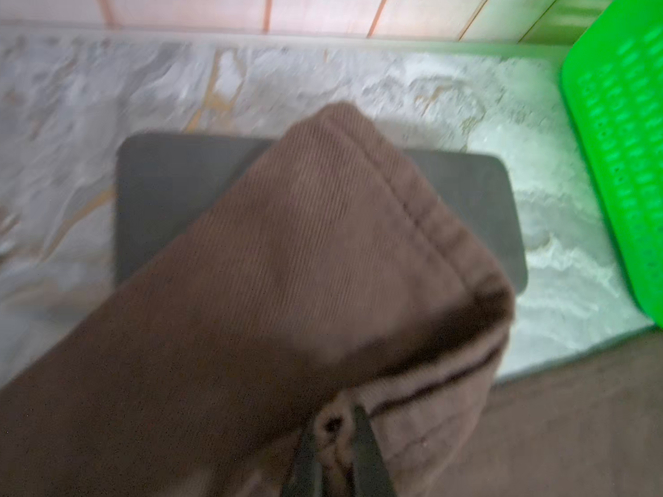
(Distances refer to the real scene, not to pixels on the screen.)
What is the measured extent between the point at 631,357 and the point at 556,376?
6.8 centimetres

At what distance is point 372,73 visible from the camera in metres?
0.17

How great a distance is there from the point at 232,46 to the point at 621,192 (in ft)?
0.79

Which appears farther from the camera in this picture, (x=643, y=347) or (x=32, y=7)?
(x=643, y=347)

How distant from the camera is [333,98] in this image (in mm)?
156

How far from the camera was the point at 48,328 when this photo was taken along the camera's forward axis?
0.10 meters

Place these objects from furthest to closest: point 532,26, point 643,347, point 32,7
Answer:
point 532,26 → point 643,347 → point 32,7

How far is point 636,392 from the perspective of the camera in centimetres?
18.1

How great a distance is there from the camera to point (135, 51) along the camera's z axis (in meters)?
0.13

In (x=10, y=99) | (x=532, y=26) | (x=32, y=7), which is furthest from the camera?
(x=532, y=26)

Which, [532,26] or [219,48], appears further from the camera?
[532,26]

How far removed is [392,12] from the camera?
0.623 feet

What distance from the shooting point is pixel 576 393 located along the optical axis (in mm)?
166

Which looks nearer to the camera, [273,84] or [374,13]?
[273,84]

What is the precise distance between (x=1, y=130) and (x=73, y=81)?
3.0cm

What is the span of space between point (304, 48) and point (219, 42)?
4.2 cm

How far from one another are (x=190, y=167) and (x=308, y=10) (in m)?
0.13

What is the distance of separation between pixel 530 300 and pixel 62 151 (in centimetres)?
23.2

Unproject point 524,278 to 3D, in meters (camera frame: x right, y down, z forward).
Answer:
(0.085, 0.013, 0.131)

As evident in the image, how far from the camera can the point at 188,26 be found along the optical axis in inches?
6.33

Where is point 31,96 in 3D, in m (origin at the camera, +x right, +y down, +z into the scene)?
(-0.114, -0.054, 0.116)

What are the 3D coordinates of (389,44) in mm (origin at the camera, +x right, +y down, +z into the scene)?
(38, -126, 201)

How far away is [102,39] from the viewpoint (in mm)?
128
